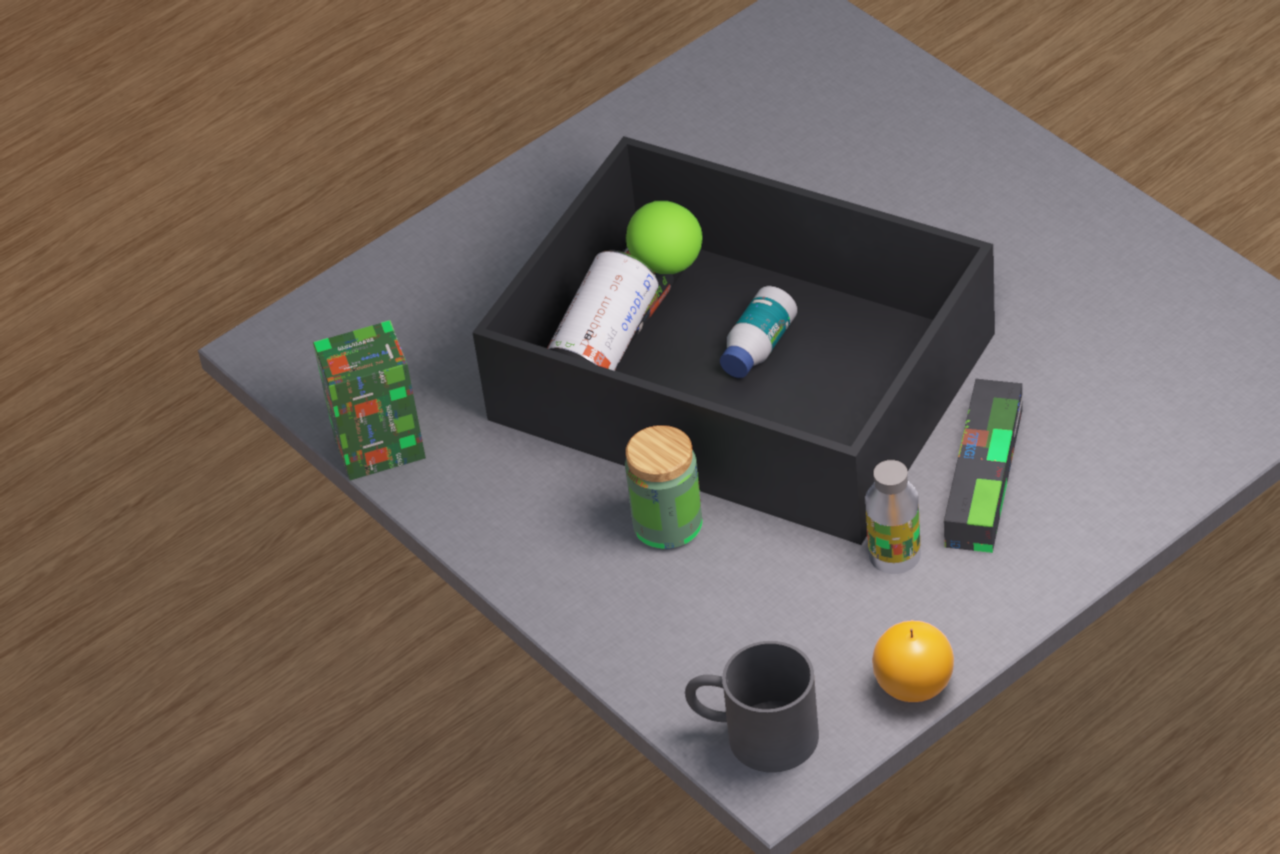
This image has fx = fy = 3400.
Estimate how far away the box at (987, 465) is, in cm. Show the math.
True size ≈ 4.9 cm
Endpoints: (957, 460), (1009, 470)
Size in pixels = √((1009 − 957)² + (470 − 460)²) = 53 px
Depth = focal length × true size ÷ size in pixels = 3400 × 4.9 ÷ 53 = 314.3 cm
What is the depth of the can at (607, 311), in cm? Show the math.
True size ≈ 6.4 cm
Endpoints: (576, 295), (636, 326)
Size in pixels = √((636 − 576)² + (326 − 295)²) = 68 px
Depth = focal length × true size ÷ size in pixels = 3400 × 6.4 ÷ 68 = 320.0 cm
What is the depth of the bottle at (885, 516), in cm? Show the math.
True size ≈ 4.7 cm
Endpoints: (866, 518), (918, 515)
Size in pixels = √((918 − 866)² + (518 − 515)²) = 52 px
Depth = focal length × true size ÷ size in pixels = 3400 × 4.7 ÷ 52 = 307.3 cm
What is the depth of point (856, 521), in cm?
311.3
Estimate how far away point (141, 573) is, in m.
4.022
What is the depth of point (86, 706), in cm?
388.7
